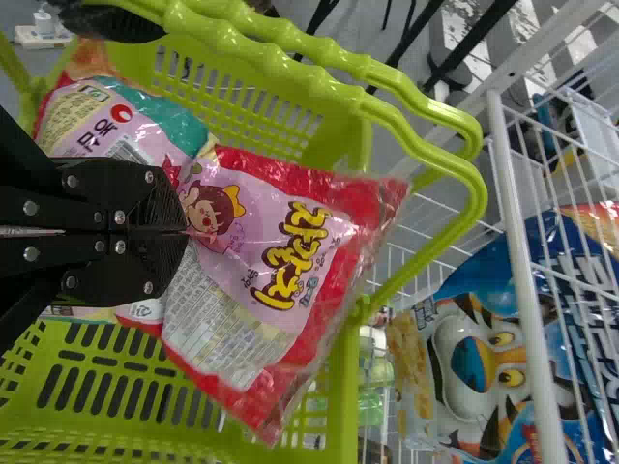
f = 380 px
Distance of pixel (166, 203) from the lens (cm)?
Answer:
~15.6 centimetres
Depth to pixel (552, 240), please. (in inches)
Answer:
~14.8 inches
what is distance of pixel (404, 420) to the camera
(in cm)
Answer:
~44.7 centimetres
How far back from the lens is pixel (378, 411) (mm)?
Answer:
~697 millimetres
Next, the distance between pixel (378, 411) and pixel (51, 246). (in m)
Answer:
~0.707 metres
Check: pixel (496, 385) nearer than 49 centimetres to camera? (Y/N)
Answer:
Y
